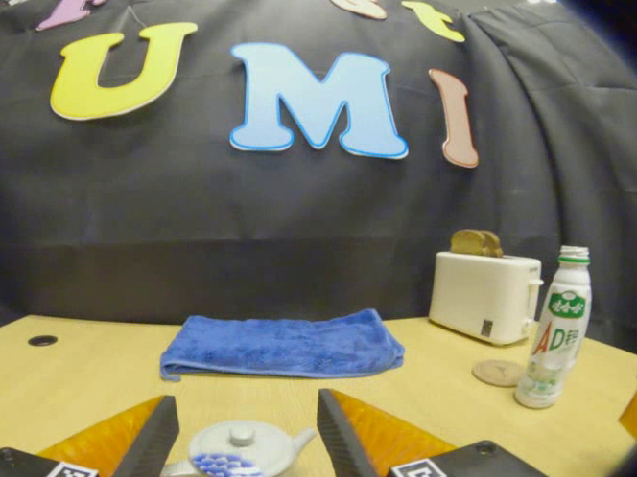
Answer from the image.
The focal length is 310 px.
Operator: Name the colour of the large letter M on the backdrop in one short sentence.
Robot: The letter M is light blue.
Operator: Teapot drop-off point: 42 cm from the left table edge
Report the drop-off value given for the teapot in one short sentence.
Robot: The teapot's drop-off point is 42 cm from the left table edge.
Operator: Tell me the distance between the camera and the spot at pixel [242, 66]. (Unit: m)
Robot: 0.572 m.
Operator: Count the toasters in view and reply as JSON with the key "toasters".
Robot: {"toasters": 1}
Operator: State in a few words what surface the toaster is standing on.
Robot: A light wooden table
